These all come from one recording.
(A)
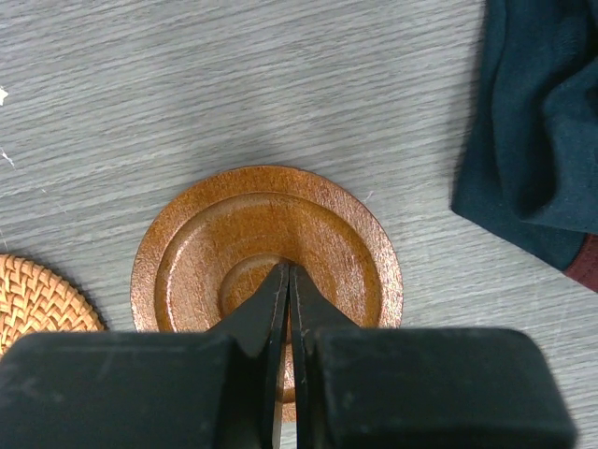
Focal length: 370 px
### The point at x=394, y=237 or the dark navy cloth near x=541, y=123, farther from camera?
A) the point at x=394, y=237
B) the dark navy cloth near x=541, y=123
A

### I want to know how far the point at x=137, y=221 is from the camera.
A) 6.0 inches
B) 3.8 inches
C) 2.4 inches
A

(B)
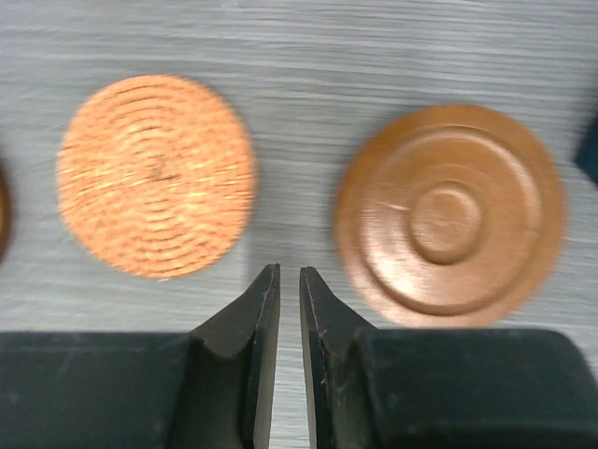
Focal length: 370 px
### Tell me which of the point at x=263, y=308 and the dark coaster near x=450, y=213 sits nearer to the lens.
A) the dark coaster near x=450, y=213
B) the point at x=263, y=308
B

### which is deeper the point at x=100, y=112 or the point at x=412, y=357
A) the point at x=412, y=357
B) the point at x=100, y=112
B

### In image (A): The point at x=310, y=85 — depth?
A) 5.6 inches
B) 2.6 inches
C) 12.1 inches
A

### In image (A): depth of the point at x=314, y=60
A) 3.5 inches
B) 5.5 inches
B

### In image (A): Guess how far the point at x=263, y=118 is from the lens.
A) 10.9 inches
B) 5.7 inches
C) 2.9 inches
B

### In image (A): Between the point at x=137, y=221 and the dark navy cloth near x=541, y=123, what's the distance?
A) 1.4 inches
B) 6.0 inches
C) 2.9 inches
B

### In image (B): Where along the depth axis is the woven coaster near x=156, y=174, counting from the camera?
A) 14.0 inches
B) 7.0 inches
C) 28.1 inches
B

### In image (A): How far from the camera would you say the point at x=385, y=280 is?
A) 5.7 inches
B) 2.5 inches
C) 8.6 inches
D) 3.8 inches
A

